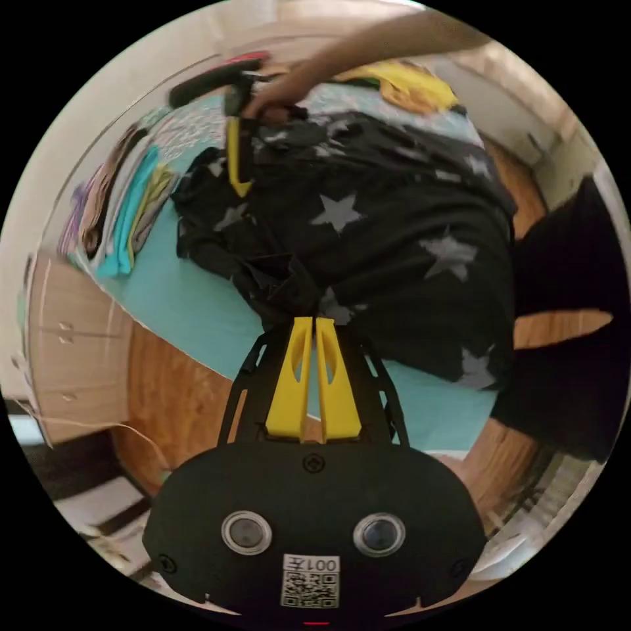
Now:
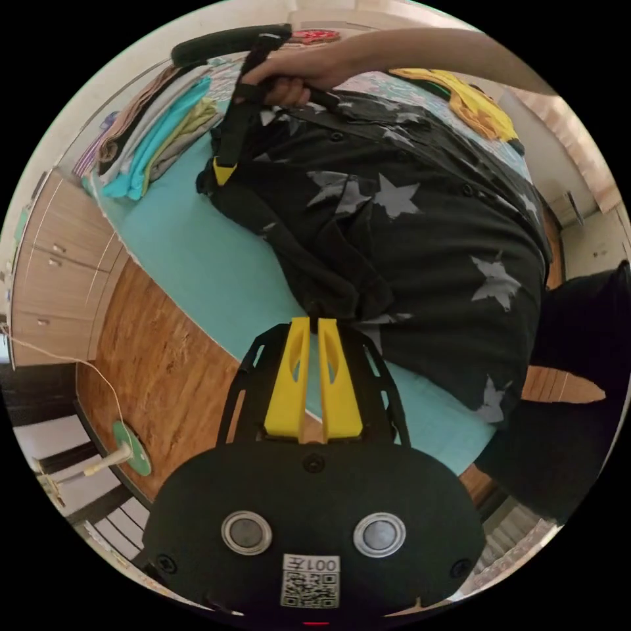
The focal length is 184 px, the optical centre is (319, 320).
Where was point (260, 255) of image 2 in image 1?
[242, 297]
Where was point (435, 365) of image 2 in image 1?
[407, 347]
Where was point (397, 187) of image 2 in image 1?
[338, 201]
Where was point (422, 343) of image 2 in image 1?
[389, 332]
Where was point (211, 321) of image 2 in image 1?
[219, 359]
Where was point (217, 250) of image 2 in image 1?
[209, 302]
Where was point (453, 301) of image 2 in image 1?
[410, 287]
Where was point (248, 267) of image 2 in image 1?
[235, 310]
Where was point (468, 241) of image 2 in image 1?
[413, 227]
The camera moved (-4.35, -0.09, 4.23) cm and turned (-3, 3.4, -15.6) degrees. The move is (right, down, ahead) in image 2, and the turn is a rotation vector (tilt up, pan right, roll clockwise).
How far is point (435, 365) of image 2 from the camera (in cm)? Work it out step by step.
Match in image 1: (407, 347)
Lens distortion: too large to triangulate
Depth ≈ 17.6 cm
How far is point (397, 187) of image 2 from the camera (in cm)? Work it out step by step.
Match in image 1: (338, 201)
Lens distortion: too large to triangulate
Depth ≈ 20.3 cm
